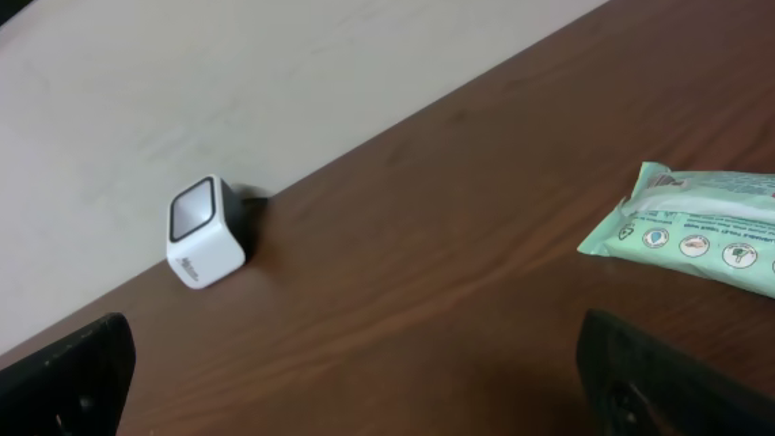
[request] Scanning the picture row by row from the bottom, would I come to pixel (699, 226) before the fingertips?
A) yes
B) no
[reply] B
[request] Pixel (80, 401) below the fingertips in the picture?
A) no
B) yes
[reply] B
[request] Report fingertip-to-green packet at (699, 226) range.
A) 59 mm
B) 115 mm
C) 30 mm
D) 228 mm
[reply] D
